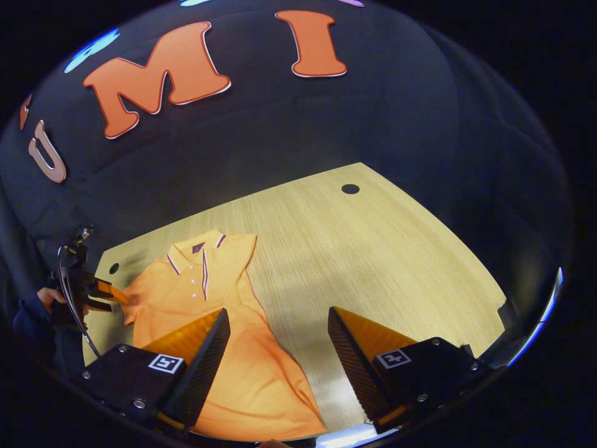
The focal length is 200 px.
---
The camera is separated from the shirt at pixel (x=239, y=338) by 260 millimeters.
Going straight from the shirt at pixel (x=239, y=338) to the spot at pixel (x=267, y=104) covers 554 millimeters.
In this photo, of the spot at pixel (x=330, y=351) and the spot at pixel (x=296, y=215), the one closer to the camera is the spot at pixel (x=330, y=351).
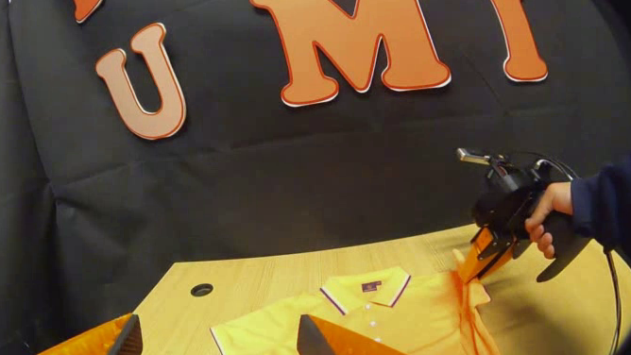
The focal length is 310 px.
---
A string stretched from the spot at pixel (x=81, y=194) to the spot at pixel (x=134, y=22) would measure 620 millimeters.
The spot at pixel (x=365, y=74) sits 626 millimeters from the camera.
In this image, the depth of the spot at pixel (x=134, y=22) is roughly 577 millimeters.
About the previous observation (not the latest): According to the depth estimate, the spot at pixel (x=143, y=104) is 266 millimeters from the camera.
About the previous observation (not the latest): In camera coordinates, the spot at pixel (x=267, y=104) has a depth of 397 millimeters.
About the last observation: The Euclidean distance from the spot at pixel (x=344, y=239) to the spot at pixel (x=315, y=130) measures 319 millimeters.
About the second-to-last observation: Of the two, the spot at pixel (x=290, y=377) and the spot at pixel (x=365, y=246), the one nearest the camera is the spot at pixel (x=290, y=377).
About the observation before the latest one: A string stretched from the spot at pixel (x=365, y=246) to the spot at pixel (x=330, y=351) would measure 234 millimeters.
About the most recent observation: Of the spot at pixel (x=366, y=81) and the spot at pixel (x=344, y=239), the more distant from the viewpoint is the spot at pixel (x=344, y=239).
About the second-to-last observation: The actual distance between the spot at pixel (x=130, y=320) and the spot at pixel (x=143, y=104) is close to 564 millimeters.
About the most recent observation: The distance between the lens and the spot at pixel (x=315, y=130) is 677 millimeters.
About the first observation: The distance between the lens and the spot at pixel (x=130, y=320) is 272 millimeters.
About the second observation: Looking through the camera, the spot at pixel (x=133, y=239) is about 765 millimeters away.
